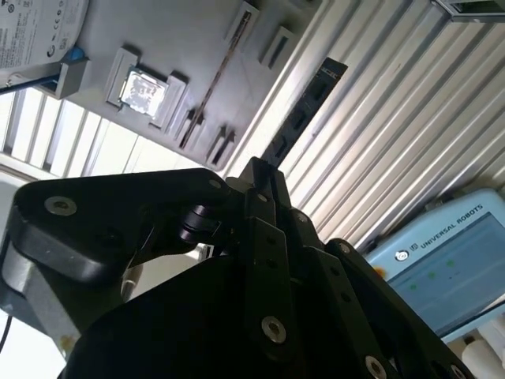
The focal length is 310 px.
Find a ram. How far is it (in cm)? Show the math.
Location: (304, 110)
Opposite edges: (268, 161), (337, 61)
Span in pixels = sqrt((337 - 268)^2 + (161 - 61)^2) = 121 px
Physical span: about 5.5 cm
Distance = focal length * physical span / span in pixels = 310 * 5.5 / 121 = 14.1 cm
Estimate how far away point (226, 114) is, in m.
0.313
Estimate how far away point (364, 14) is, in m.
0.280
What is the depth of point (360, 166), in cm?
35.5
